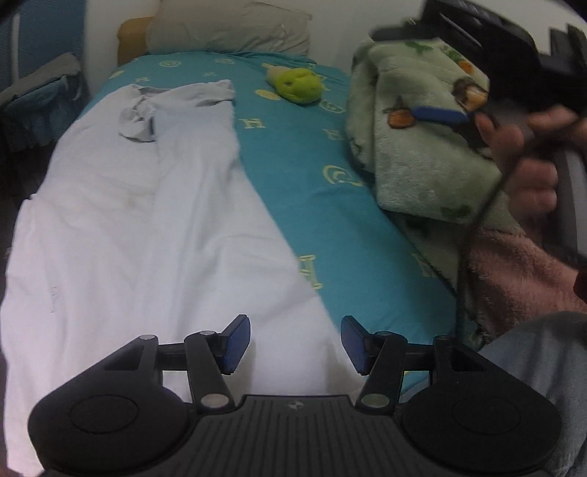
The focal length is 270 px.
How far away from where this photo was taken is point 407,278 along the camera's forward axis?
332 millimetres

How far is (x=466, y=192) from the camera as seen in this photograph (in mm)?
291

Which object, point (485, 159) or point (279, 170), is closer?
point (485, 159)

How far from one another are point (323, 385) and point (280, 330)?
5.7cm

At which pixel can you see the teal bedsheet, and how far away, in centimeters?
[330,206], 36.1 centimeters

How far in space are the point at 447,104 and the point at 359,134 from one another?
0.615ft

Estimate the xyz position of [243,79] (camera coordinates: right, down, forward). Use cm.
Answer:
(-14.7, -49.4, 64.4)

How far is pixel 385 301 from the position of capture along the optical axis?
0.979 ft

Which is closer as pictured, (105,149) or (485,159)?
(485,159)

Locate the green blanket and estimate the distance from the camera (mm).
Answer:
(414, 146), 342 mm

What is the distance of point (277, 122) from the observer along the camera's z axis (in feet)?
1.59

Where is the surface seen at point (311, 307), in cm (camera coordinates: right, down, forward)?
(1.4, 4.6, 24.0)

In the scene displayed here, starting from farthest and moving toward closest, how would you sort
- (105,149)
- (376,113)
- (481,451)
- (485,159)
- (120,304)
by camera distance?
(376,113) > (105,149) > (485,159) > (120,304) > (481,451)

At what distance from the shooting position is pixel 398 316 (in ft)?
0.95

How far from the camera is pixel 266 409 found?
0.185ft

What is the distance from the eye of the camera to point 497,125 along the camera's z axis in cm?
13.3

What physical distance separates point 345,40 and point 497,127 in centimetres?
143.9

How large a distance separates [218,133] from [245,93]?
26.7cm

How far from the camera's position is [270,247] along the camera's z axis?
26.2 centimetres

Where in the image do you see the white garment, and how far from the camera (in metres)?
[146,227], 0.251 metres
